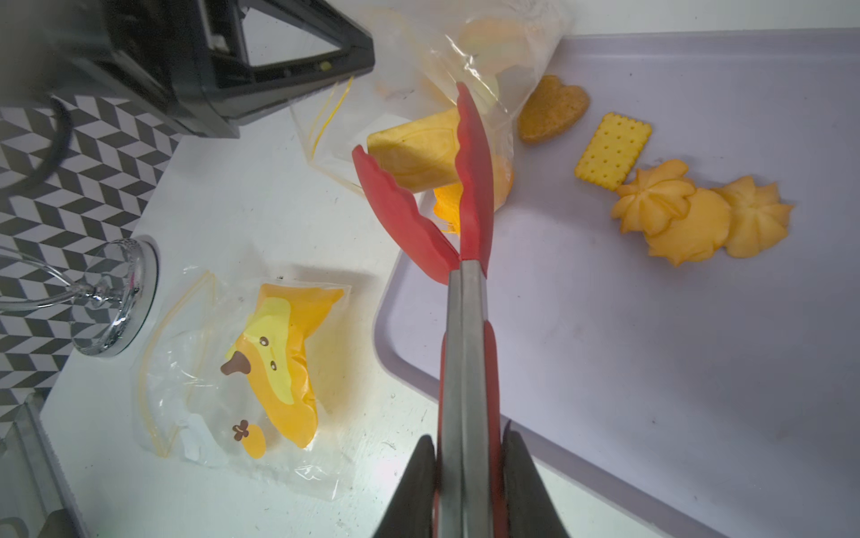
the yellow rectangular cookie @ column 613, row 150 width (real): 32 millimetres
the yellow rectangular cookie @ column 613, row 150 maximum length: 48 millimetres
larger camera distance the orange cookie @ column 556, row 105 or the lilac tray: the orange cookie
